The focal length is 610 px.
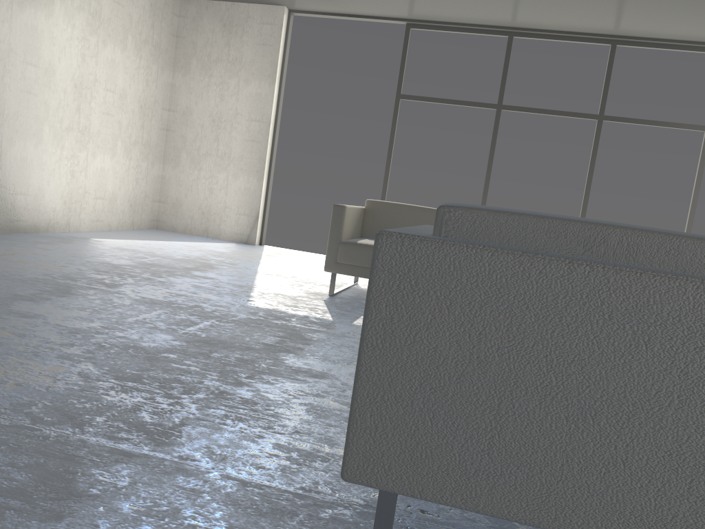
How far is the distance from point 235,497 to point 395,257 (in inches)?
24.9

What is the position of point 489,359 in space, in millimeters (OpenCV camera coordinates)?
(219, 152, 978)

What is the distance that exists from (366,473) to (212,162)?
5.95 metres

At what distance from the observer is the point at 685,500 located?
3.05 ft

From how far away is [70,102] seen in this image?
16.9 feet

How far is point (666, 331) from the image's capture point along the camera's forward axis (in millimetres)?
918

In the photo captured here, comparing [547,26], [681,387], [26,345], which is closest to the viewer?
[681,387]

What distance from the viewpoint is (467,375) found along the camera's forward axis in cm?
99

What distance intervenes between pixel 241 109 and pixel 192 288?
11.4 ft

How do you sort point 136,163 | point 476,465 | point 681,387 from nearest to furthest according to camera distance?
1. point 681,387
2. point 476,465
3. point 136,163

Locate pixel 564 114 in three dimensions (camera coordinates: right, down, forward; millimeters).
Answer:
(2066, -1456, 5938)

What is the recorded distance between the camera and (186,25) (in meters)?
6.55

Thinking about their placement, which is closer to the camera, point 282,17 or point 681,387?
point 681,387

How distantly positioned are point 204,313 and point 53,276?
999mm

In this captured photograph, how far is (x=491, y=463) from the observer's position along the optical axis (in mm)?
990

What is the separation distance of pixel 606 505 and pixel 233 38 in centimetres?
636

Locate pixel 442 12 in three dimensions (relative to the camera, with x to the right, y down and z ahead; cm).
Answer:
(85, -239, 578)

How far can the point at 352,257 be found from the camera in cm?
388

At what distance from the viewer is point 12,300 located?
2638 mm

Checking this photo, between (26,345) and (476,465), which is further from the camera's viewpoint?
(26,345)

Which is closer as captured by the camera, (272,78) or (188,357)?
(188,357)

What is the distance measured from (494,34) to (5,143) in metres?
4.47

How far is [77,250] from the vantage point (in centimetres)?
438
